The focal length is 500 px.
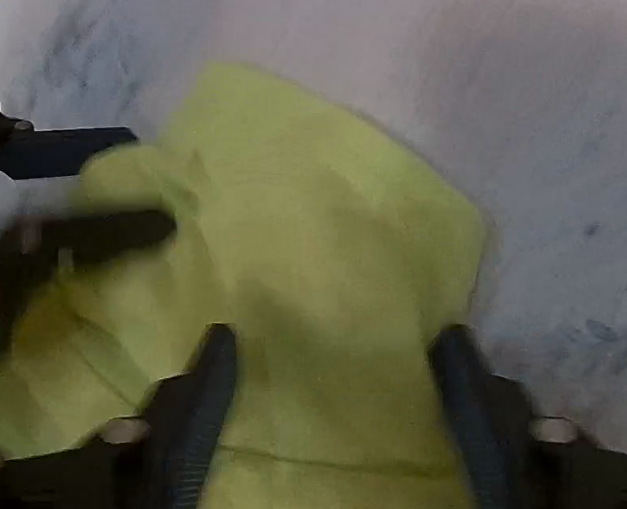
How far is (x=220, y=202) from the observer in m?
0.162

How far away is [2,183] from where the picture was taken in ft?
0.808

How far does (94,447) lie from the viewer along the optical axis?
0.246ft

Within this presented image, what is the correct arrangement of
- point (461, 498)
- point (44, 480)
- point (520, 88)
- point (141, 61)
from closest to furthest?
point (44, 480) < point (461, 498) < point (520, 88) < point (141, 61)

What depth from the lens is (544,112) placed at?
127 millimetres

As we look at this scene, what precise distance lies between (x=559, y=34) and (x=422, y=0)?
5.0 centimetres

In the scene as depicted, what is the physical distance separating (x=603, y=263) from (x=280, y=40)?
13.7cm

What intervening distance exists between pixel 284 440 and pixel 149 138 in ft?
0.432

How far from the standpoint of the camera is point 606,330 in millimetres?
109

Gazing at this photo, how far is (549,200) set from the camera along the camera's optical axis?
122 mm

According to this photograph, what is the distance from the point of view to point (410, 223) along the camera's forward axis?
0.438 ft

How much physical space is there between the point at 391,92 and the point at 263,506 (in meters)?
0.132

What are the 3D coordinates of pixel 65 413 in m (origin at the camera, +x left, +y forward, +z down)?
(0.097, 0.171, 0.064)

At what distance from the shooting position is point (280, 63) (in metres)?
0.172

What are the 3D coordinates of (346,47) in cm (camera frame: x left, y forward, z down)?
(-1.1, 16.1, -7.2)

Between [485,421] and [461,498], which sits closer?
[485,421]

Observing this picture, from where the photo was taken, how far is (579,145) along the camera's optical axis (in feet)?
0.396

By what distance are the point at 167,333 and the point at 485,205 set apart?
0.105 metres

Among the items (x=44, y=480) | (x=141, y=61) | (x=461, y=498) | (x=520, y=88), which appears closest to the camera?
(x=44, y=480)

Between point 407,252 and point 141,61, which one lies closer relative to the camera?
point 407,252

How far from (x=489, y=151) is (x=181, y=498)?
11.6cm

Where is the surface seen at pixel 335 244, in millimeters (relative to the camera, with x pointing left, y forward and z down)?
(-6, 138, -3)

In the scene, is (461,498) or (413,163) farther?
(413,163)
